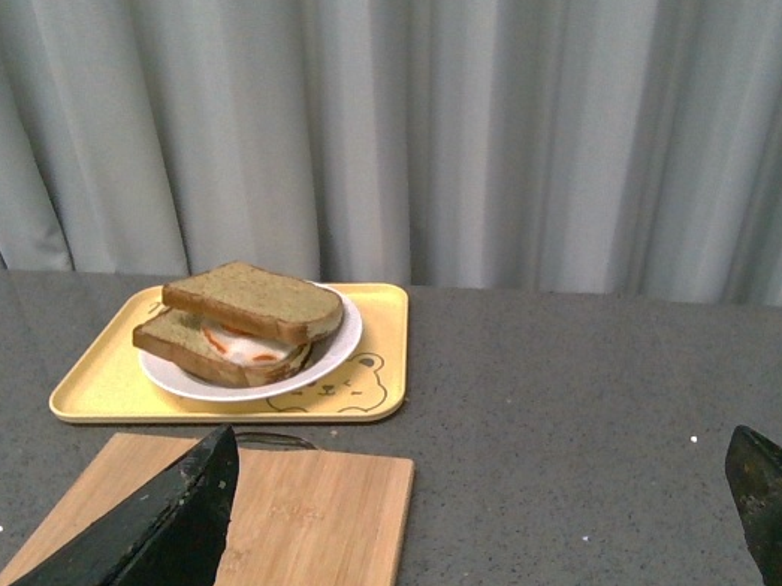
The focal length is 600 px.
Seen from the wrist camera, the plate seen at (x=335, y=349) is offset from the fingertips by 8.6 cm to the left.
The along-axis distance from the fingertips to the plate works out to 37.0 cm.
